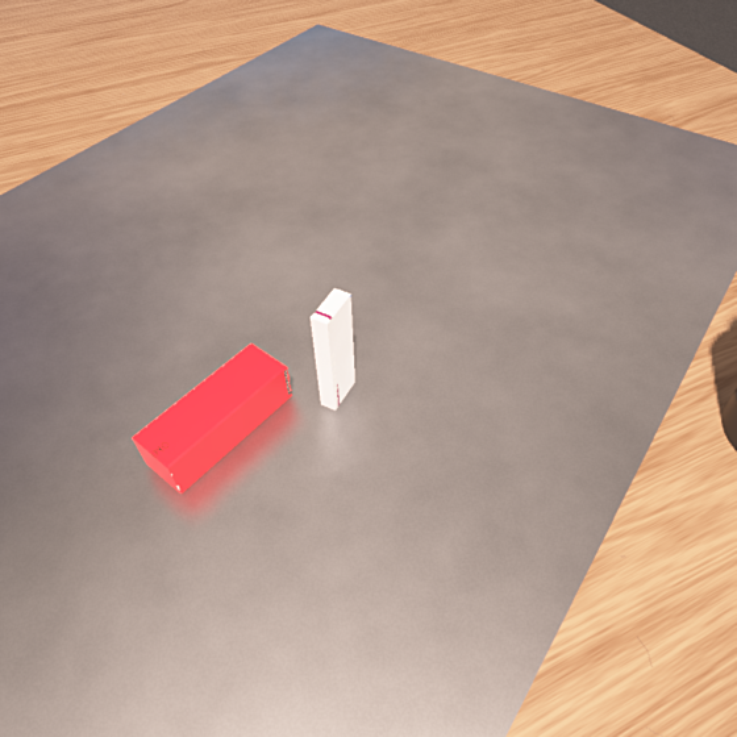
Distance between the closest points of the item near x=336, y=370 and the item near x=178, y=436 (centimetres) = 1.4
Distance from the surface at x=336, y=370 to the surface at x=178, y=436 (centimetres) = 6.8
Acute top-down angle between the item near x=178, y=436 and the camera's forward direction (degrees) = 40
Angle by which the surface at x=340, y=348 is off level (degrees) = 90
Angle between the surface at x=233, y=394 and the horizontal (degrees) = 0
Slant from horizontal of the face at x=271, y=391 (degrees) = 89
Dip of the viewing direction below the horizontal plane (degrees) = 50
